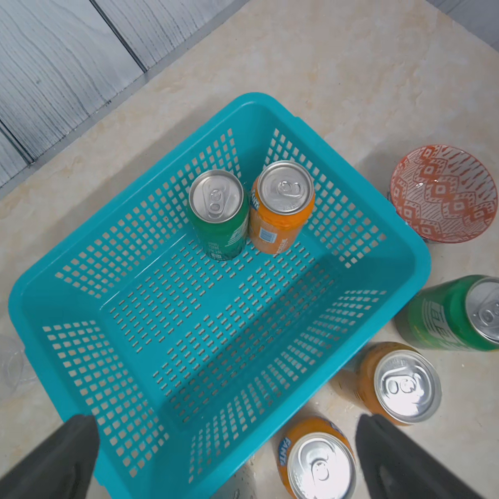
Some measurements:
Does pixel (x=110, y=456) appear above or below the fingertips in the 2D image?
below

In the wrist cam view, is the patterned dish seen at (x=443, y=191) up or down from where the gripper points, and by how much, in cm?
0.4 centimetres up

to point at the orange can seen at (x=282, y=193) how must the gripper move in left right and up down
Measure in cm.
6.1 centimetres to the right, 2.4 centimetres up

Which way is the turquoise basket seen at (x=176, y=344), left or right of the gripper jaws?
left

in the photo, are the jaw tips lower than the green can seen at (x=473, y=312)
yes

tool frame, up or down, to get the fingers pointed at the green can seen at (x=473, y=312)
down

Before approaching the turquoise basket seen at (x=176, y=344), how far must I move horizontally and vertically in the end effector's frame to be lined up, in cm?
5.1 centimetres to the left, 15.7 centimetres down

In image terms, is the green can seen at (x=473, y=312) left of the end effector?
no

